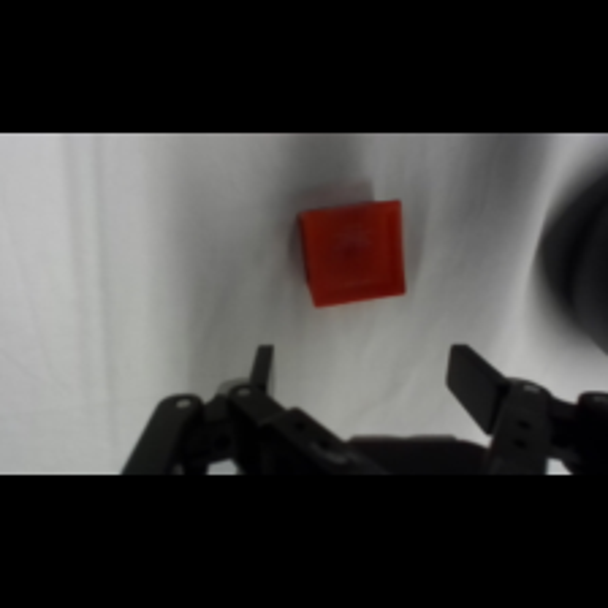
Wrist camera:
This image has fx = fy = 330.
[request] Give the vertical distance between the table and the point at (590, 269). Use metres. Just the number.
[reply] 0.026
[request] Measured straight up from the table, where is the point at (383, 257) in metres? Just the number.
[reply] 0.050
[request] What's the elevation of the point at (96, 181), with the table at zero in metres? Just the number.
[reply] 0.000
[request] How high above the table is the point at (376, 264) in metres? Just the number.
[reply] 0.050
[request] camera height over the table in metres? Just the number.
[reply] 0.236
